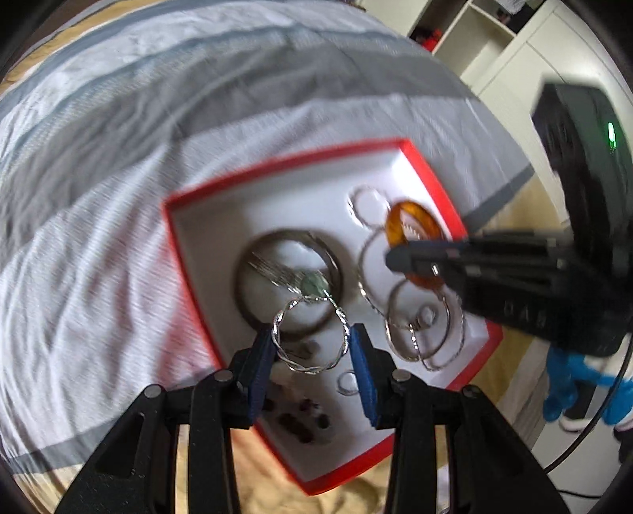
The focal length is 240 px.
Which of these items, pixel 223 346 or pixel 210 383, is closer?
pixel 210 383

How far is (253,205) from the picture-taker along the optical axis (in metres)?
0.17

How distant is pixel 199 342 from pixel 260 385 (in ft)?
0.26

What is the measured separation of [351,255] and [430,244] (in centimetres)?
6.5

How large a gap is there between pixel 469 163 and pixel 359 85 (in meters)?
0.18

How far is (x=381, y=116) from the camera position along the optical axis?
23.4 cm

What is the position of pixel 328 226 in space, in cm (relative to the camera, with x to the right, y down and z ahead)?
(1.2, -3.1, 18.5)

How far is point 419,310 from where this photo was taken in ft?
0.61

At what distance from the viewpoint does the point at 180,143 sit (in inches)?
6.79

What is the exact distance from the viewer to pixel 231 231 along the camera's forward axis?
16.4cm

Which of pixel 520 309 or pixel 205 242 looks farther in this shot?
pixel 205 242

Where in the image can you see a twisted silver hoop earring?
(311, 336)

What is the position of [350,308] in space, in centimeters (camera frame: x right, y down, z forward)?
(2.7, 3.0, 17.2)

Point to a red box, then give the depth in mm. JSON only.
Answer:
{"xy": [285, 166], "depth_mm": 158}

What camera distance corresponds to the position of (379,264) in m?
0.19

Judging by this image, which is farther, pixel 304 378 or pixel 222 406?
pixel 304 378

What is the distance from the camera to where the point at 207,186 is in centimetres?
13.4

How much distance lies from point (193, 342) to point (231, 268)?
56mm

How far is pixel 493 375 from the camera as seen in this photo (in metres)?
0.19
